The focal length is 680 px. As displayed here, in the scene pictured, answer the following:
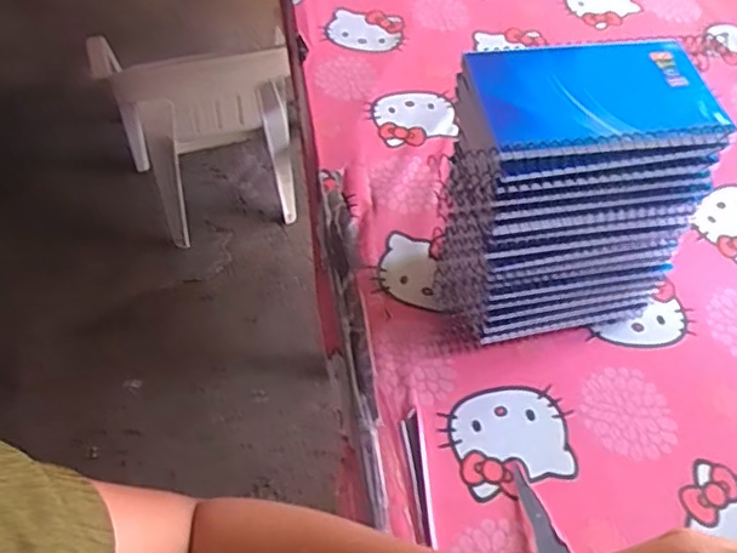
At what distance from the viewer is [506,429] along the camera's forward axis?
45.3 centimetres

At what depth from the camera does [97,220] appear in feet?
5.564

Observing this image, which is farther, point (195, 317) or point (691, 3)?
point (195, 317)

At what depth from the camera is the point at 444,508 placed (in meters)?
0.423

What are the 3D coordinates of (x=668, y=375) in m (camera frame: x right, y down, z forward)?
(0.213, 0.070, 0.484)

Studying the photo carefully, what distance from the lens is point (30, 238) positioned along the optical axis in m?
1.708

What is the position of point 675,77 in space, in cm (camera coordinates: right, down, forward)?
(17.5, -11.4, 38.8)

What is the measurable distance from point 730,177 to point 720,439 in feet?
0.843

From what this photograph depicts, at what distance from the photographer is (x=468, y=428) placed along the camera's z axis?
451 millimetres

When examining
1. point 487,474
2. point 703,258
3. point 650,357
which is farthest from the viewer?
point 703,258

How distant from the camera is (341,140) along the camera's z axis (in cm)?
60.7

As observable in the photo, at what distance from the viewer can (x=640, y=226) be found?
0.417m

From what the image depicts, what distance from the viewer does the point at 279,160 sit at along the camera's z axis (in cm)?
160.1

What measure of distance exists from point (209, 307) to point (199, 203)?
33.3 centimetres

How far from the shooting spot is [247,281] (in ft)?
5.172

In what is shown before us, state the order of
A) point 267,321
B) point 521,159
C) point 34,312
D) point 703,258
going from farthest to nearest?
point 34,312, point 267,321, point 703,258, point 521,159

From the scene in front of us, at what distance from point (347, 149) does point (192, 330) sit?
1029mm

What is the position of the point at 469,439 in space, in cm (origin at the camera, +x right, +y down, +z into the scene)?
(6.6, 10.7, 44.7)

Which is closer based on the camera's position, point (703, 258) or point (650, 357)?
point (650, 357)

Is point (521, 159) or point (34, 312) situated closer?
point (521, 159)

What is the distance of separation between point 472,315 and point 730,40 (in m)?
0.491

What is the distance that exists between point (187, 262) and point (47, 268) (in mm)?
355

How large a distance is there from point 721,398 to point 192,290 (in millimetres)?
1284
